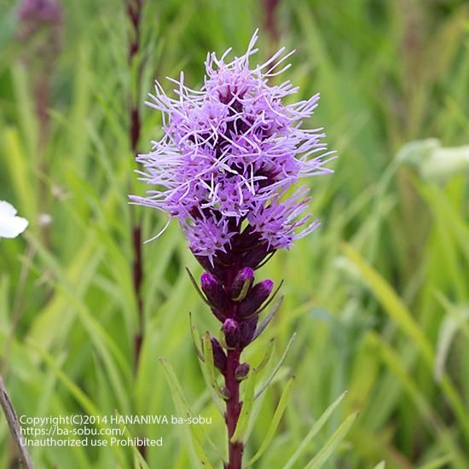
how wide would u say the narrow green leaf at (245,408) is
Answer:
~2 mm
